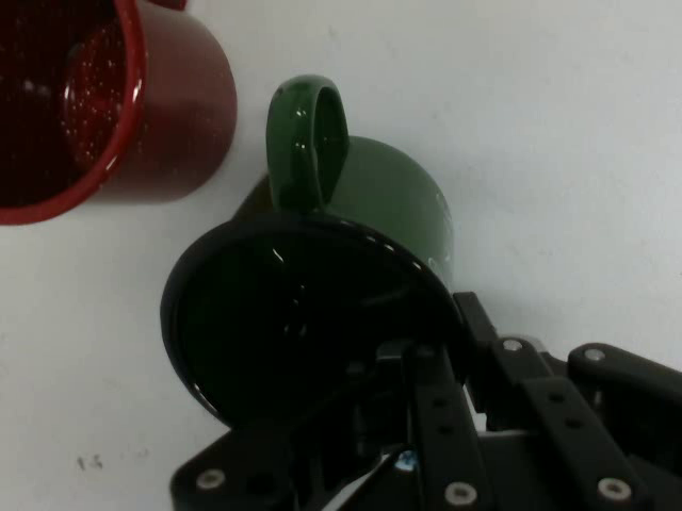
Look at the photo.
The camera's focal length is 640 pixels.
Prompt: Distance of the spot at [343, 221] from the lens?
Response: 15.7 cm

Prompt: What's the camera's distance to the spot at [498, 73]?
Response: 24.9 cm

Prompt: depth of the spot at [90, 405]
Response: 30.0 cm

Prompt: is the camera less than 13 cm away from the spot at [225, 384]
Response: no

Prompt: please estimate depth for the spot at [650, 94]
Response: 23.9 cm

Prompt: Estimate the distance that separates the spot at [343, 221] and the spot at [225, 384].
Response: 7.8 cm

